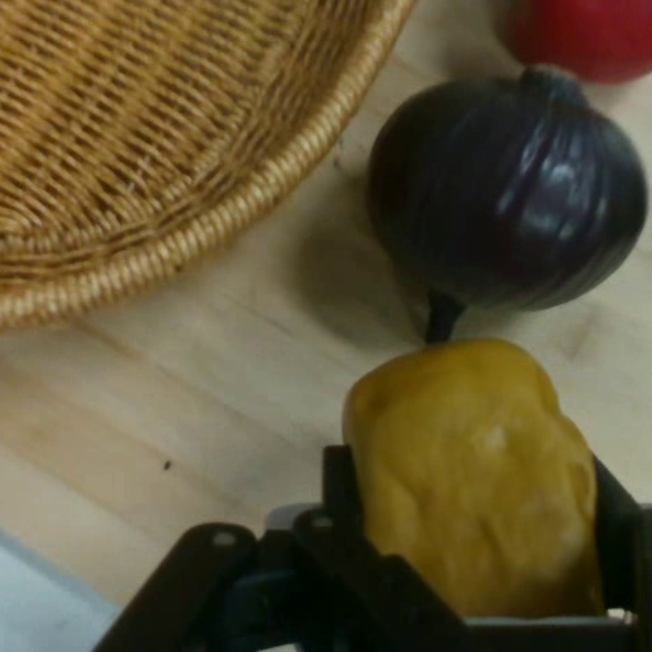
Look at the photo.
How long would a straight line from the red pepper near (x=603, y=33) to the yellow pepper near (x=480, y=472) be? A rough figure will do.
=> Roughly 18 cm.
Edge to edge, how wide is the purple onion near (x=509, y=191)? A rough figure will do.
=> Around 8 cm, I'd say.
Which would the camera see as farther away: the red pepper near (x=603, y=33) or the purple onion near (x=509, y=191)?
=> Farther: the red pepper
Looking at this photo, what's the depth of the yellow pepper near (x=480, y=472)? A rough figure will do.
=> It's roughly 15 cm from the lens.
